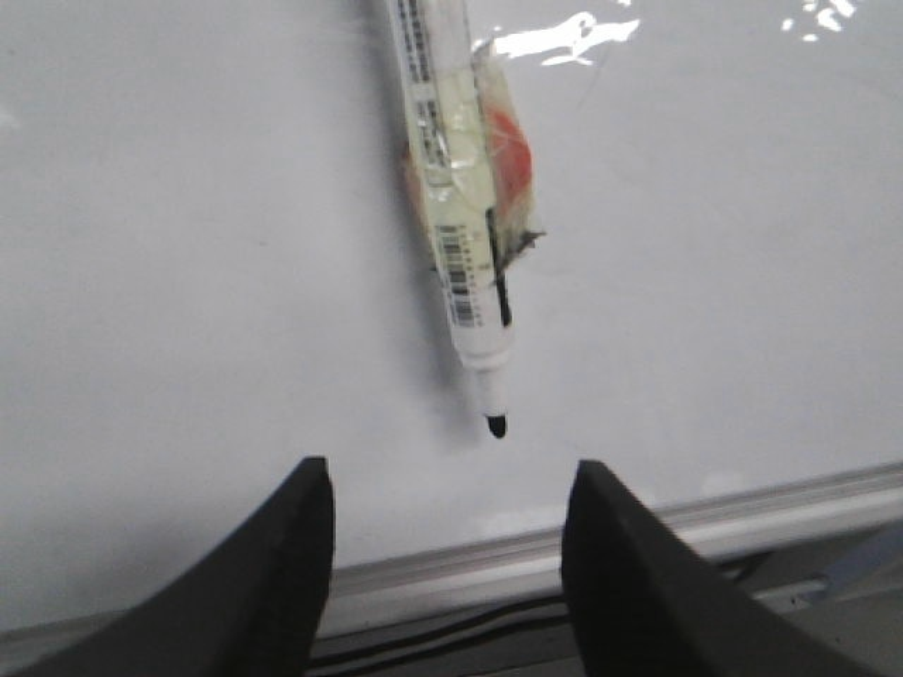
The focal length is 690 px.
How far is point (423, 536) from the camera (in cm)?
20.0
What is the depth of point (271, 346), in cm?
17.3
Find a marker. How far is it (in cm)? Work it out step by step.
Position in the image: (443, 113)
Endpoints: (423, 222), (496, 211)
Apparent size = √((496 − 423)² + (222 − 211)²) = 74 px
Physical size ≈ 1.6 cm
Distance = focal length × physical size ÷ apparent size = 690 × 1.6 ÷ 74 = 14.9 cm
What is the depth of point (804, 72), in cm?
17.4
